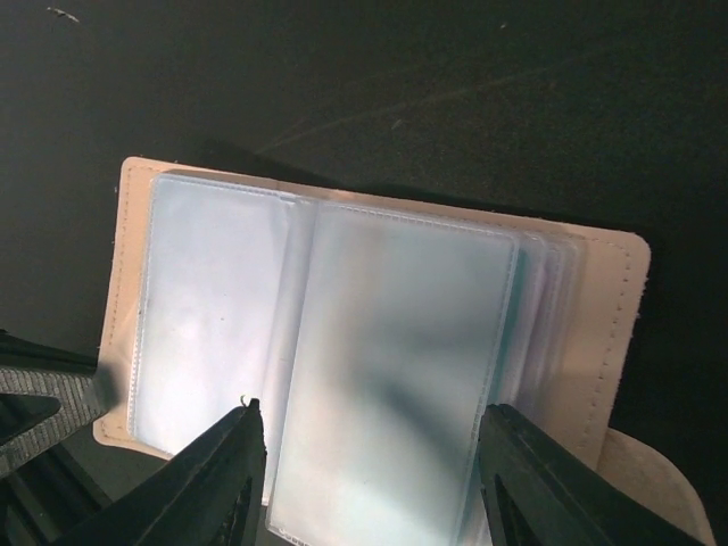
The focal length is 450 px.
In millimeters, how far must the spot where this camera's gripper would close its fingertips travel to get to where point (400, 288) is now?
32

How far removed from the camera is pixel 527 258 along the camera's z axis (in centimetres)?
9.3

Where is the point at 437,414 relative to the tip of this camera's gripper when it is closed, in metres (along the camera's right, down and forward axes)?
(0.015, -0.001, 0.006)

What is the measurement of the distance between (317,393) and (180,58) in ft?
0.48

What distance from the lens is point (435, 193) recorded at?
0.383 feet

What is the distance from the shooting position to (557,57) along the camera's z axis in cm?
10.1

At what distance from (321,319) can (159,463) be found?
118 mm

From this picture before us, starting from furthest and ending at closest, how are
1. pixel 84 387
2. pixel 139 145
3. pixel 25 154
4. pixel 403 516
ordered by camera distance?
pixel 25 154 > pixel 139 145 > pixel 84 387 > pixel 403 516

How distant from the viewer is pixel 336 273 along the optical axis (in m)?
0.11

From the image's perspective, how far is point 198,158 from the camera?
171mm

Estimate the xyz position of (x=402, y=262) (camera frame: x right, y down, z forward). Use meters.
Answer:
(0.010, -0.003, 0.105)

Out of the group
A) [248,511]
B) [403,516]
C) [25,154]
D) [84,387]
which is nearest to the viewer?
[248,511]

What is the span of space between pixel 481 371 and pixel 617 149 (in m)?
0.06

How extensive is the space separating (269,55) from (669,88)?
0.12 meters

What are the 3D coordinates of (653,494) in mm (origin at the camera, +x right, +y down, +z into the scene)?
(59, 44, 88)

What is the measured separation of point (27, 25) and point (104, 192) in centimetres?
14.2

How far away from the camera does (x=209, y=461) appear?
0.219ft

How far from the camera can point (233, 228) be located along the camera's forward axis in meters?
0.13

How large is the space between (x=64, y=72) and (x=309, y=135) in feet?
0.60

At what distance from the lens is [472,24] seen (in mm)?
112

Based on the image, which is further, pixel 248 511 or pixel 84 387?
pixel 84 387

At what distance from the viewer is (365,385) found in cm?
11.1

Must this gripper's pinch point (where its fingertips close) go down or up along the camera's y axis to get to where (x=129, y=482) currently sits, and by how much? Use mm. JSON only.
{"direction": "down", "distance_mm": 59}

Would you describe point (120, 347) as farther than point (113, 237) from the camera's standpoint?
No

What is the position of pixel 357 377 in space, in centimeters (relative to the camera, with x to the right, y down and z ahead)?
(0.0, 2.6, 11.2)

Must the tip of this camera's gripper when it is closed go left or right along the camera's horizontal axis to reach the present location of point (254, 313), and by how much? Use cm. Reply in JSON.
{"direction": "left", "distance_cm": 3.4}

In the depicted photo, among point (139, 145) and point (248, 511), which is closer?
point (248, 511)
